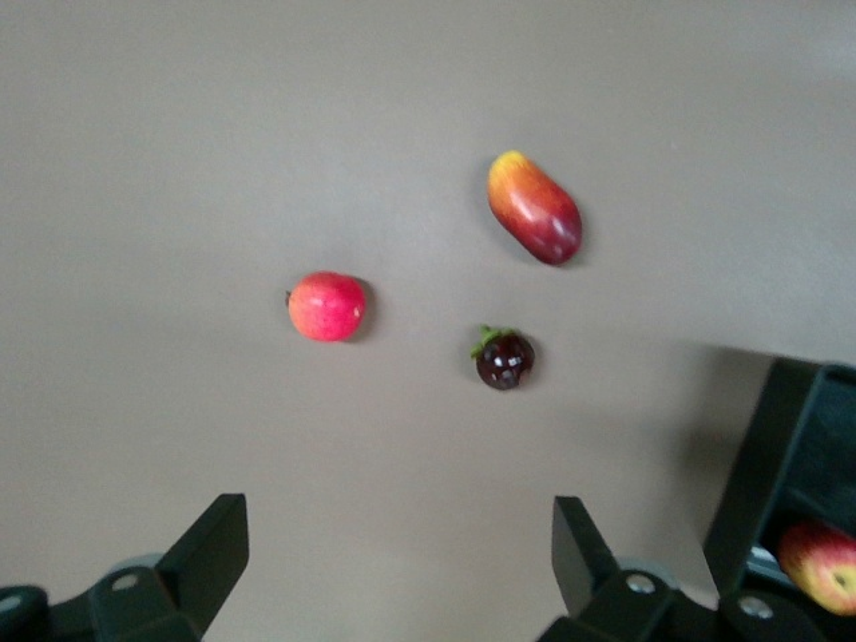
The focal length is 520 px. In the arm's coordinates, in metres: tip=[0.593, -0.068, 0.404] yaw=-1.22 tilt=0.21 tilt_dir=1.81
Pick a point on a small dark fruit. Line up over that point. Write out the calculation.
Small dark fruit: at (503, 355)
Spot straight below the gripper: (498, 365)
Gap right in the image ≈ 0.005 m
Gap up in the image ≈ 0.011 m
Image right, in the arm's axes = (cos(yaw), sin(yaw)) = (cos(-1.22), sin(-1.22)) = (0.344, -0.939)
Image up, in the arm's axes = (-sin(yaw), cos(yaw)) = (0.939, 0.344)
Move = gap right × image right + gap up × image up = 0.005 × (0.344, -0.939) + 0.011 × (0.939, 0.344) = (0.012, -0.001) m
New position = tip + move = (0.593, -0.068) + (0.012, -0.001) = (0.605, -0.069) m
Distance to move = √(0.012² + (-0.001)²) = 0.012 m
Lined up to begin with (within 0.02 m)? 0.012 < 0.02, so yes
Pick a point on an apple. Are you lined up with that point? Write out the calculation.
Apple: at (325, 304)
Spot straight below the gripper: (498, 365)
Gap right in the image ≈ -0.173 m
Gap up in the image ≈ 0.065 m
Image right, in the arm's axes = (cos(yaw), sin(yaw)) = (cos(-1.22), sin(-1.22)) = (0.344, -0.939)
Image up, in the arm's axes = (-sin(yaw), cos(yaw)) = (0.939, 0.344)
Move = gap right × image right + gap up × image up = -0.173 × (0.344, -0.939) + 0.065 × (0.939, 0.344) = (0.002, 0.185) m
New position = tip + move = (0.593, -0.068) + (0.002, 0.185) = (0.595, 0.117) m
Distance to move = √(0.002² + 0.185²) = 0.185 m
Lined up (within 0.02 m)? 0.185 ≥ 0.02, so no
